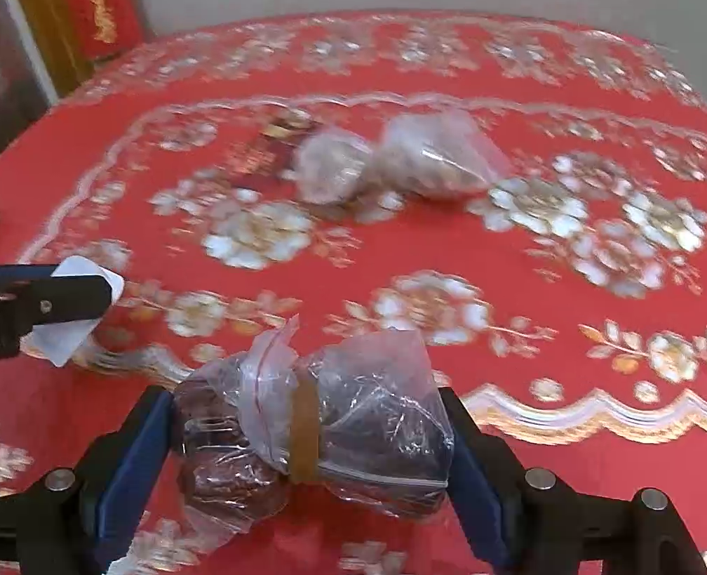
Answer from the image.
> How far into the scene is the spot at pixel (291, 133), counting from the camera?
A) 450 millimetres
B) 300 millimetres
B
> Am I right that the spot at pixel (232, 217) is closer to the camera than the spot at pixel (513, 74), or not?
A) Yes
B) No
A
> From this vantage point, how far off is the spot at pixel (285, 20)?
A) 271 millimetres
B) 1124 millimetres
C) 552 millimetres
C
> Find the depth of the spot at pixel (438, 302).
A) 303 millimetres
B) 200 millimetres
B
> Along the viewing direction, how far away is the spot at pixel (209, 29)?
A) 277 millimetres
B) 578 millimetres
B
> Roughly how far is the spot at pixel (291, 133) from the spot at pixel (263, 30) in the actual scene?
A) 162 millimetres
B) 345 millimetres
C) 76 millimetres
B
